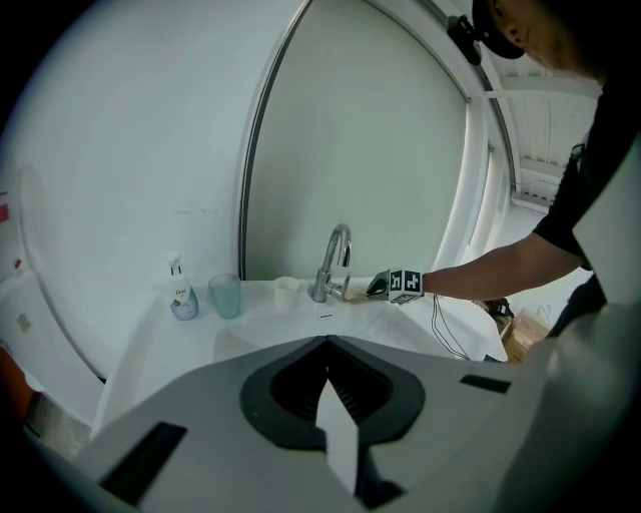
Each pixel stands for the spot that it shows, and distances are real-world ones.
The distance of pixel (298, 300) from pixel (444, 156) is about 54.0 inches.
Weighing pixel (441, 279) against pixel (438, 327) for camera distance, the nearer is pixel (441, 279).
Of pixel (404, 344) and pixel (444, 156), the shallower in depth is pixel (404, 344).
